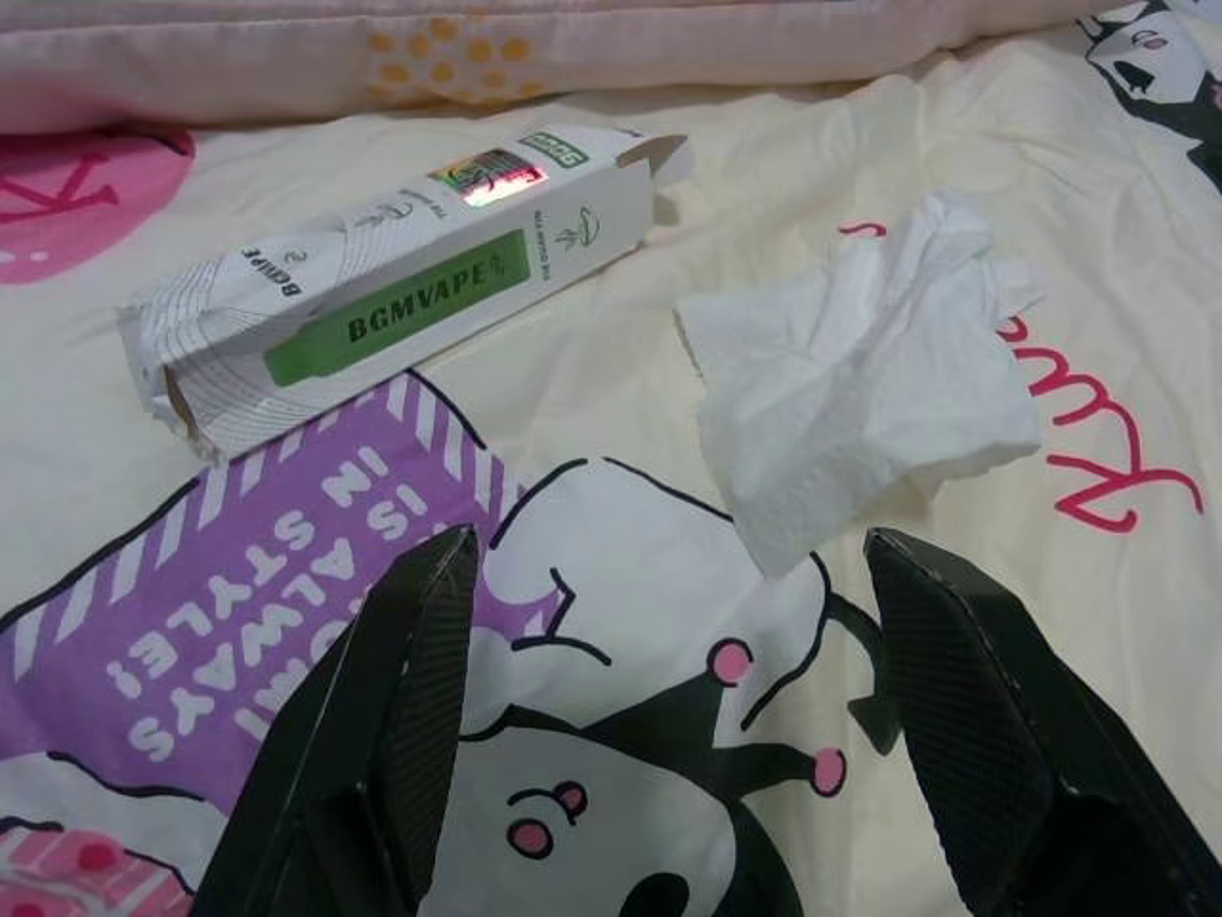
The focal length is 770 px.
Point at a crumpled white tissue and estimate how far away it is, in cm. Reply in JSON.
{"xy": [860, 373], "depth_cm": 18.5}
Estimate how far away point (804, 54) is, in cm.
29.3
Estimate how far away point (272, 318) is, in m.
0.17
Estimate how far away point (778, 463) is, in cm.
19.7
